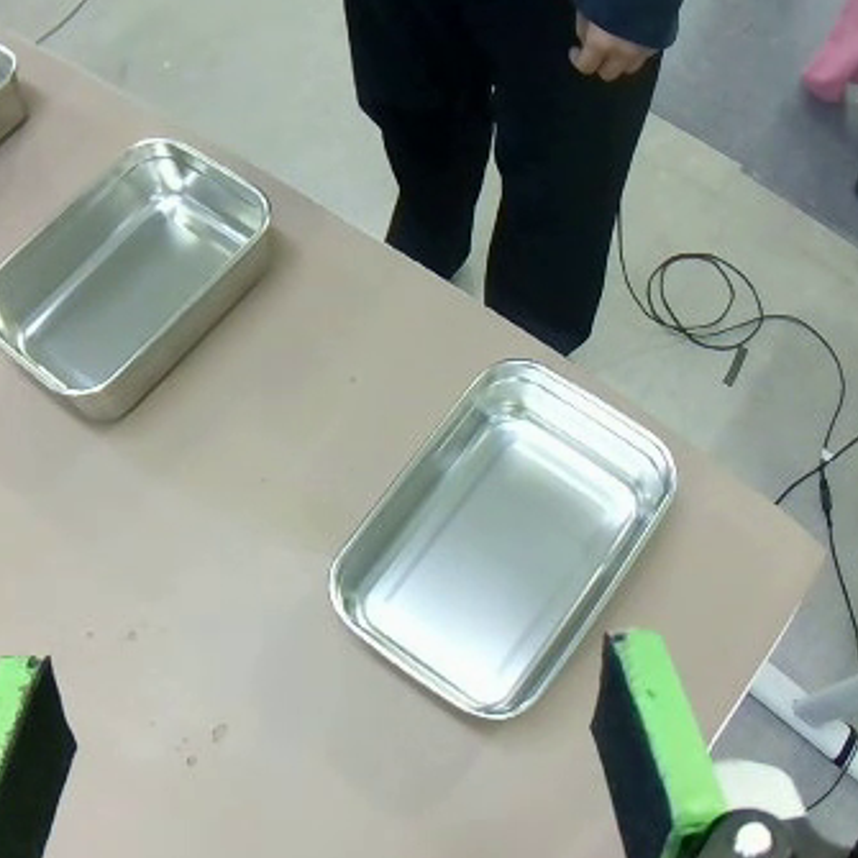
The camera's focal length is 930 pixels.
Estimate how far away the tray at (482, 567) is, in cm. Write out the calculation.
Real size ≈ 13.7 cm
Opposite edges: (409, 466), (601, 606)
Size in the image = √((601 - 409)² + (606 - 466)²) = 238 px
Distance = focal length · real size / size in the image = 930 · 13.7 / 238 = 53.5 cm
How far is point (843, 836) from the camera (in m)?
1.209
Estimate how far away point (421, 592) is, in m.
0.522
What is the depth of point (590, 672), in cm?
49.6
